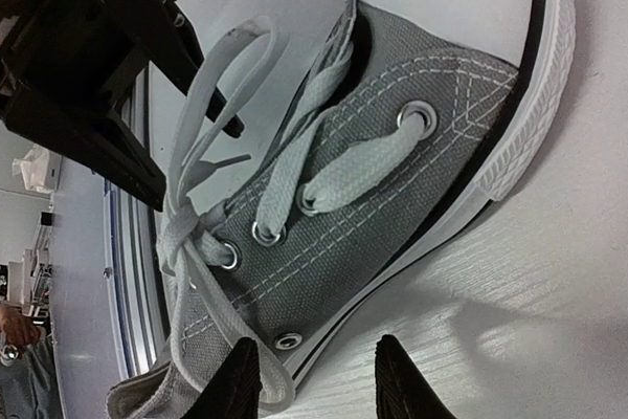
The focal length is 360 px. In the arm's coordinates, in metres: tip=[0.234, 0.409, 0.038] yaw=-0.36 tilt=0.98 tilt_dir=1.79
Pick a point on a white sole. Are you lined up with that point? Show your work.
White sole: at (517, 147)
Going straight down, the gripper lands at: (393, 330)
Gap right in the image ≈ 0.054 m
Gap up in the image ≈ 0.051 m
Image right, in the arm's axes = (cos(yaw), sin(yaw)) = (cos(-0.36), sin(-0.36)) = (0.936, -0.352)
Image up, in the arm's axes = (-sin(yaw), cos(yaw)) = (0.352, 0.936)
Move = gap right × image right + gap up × image up = 0.054 × (0.936, -0.352) + 0.051 × (0.352, 0.936) = (0.068, 0.029) m
Goal = tip + move = (0.234, 0.409) + (0.068, 0.029) = (0.302, 0.438) m
Length of the move = √(0.068² + 0.029²) = 0.074 m
Lined up (within 0.02 m)? 0.074 ≥ 0.02, so no
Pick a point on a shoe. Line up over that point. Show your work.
Shoe: at (424, 107)
Going straight down, the gripper lands at: (393, 330)
Gap right in the image ≈ 0.038 m
Gap up in the image ≈ 0.059 m
Image right, in the arm's axes = (cos(yaw), sin(yaw)) = (cos(-0.36), sin(-0.36)) = (0.936, -0.352)
Image up, in the arm's axes = (-sin(yaw), cos(yaw)) = (0.352, 0.936)
Move = gap right × image right + gap up × image up = 0.038 × (0.936, -0.352) + 0.059 × (0.352, 0.936) = (0.056, 0.042) m
Goal = tip + move = (0.234, 0.409) + (0.056, 0.042) = (0.290, 0.451) m
Length of the move = √(0.056² + 0.042²) = 0.070 m
Lined up to begin with (within 0.02 m)? 0.070 ≥ 0.02, so no
